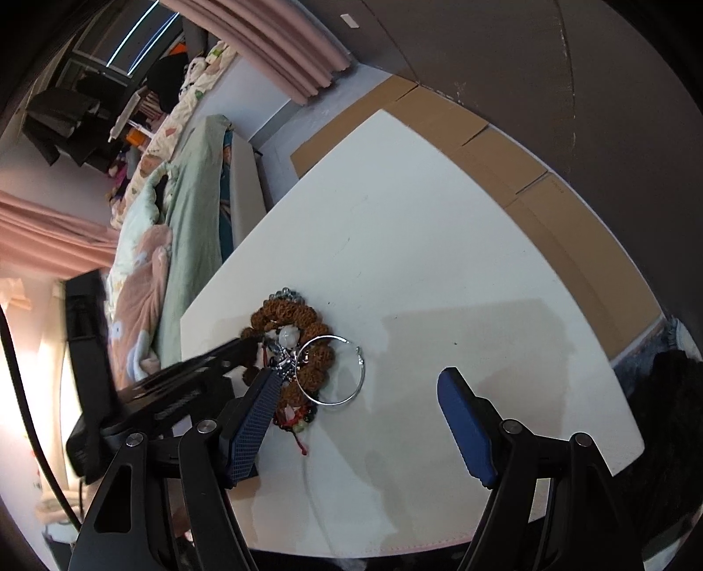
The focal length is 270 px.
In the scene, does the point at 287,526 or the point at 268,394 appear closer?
the point at 268,394

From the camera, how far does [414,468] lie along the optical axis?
0.143m

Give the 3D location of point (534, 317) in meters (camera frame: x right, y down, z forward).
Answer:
(0.098, 0.008, 0.125)

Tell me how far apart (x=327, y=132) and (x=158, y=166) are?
2.582 feet

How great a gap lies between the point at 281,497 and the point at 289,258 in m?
0.231

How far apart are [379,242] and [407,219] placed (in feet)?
0.089

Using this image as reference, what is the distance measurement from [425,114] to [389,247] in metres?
0.895

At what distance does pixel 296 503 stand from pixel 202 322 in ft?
0.899

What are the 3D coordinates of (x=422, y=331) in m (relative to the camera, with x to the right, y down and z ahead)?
(0.042, 0.018, 0.165)

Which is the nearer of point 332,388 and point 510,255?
point 510,255

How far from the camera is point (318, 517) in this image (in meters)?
0.169

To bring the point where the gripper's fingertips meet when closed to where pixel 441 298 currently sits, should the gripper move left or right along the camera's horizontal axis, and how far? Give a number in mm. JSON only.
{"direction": "right", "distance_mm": 52}

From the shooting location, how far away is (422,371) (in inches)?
6.25

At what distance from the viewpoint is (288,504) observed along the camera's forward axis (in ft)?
0.616

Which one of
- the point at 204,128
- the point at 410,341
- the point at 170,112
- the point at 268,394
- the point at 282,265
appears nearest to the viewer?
the point at 268,394

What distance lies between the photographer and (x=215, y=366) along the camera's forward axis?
0.158 meters

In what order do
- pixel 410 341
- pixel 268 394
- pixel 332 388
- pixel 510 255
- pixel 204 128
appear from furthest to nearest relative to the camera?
pixel 204 128 → pixel 332 388 → pixel 410 341 → pixel 510 255 → pixel 268 394

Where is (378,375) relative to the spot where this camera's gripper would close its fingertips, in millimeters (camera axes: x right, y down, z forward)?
(14, 12, 47)

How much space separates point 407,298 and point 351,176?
0.136 meters

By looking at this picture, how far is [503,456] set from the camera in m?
0.062

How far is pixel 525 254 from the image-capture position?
135 millimetres

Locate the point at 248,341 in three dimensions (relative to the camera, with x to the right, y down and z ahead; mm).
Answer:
(-88, 32, 209)

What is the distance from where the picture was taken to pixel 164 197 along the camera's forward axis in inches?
29.06

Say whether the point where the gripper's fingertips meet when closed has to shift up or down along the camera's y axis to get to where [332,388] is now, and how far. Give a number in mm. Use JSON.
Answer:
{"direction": "down", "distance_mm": 28}

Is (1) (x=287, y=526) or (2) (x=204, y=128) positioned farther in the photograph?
(2) (x=204, y=128)

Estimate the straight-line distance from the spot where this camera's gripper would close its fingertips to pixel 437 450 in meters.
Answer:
0.071

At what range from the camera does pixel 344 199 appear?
23.5 cm
